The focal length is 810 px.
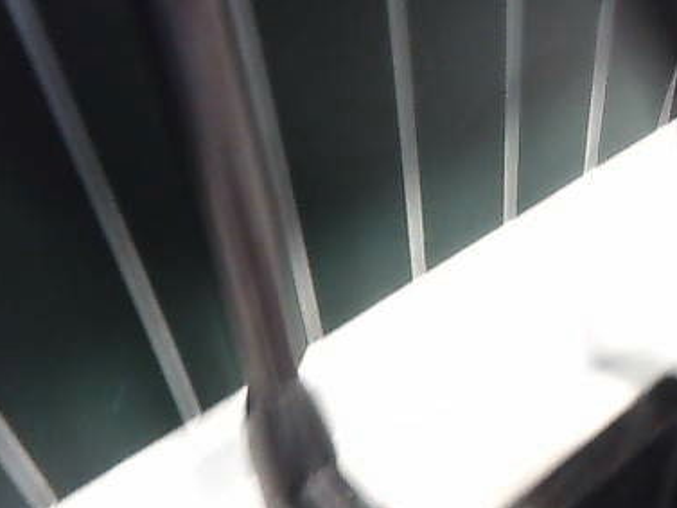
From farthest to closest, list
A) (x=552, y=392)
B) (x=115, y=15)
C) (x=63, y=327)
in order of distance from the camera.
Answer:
(x=552, y=392)
(x=63, y=327)
(x=115, y=15)

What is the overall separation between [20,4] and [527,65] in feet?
0.88

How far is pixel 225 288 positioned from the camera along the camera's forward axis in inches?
11.22

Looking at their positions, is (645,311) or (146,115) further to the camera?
(645,311)

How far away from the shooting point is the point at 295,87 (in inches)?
14.23

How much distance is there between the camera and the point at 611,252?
568 millimetres

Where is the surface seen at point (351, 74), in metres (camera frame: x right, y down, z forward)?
(0.006, -0.081, 0.377)

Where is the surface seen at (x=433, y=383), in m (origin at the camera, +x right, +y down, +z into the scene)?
(0.059, 0.080, 0.496)

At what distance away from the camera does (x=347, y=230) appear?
42.6cm

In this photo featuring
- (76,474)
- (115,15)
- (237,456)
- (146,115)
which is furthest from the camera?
(237,456)

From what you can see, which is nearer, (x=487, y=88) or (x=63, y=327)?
(x=63, y=327)

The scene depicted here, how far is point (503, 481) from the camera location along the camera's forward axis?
0.44 metres

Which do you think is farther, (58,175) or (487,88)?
(487,88)

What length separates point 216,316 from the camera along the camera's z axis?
397 millimetres

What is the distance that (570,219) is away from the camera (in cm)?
53.6

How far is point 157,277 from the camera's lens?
0.36 metres

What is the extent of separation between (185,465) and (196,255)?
115 mm

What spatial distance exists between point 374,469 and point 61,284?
0.675 feet

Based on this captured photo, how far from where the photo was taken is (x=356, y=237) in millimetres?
432

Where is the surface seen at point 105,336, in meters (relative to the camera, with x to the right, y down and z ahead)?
(-0.101, 0.036, 0.362)

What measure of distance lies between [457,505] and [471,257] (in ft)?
0.50

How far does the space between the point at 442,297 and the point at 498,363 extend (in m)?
0.06

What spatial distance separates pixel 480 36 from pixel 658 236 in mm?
244
